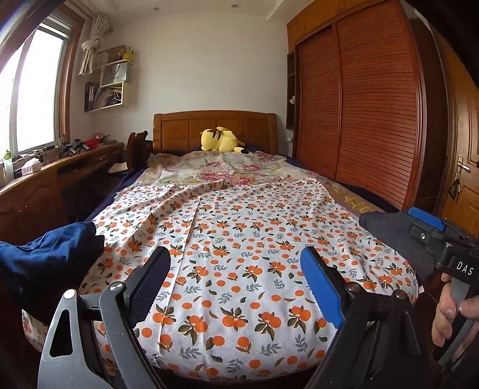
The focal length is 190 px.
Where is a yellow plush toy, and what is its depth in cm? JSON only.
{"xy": [220, 139], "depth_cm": 171.3}
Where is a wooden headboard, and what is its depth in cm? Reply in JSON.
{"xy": [177, 131], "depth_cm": 179.2}
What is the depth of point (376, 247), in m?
0.45
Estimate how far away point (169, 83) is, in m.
1.65
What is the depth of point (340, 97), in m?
1.01
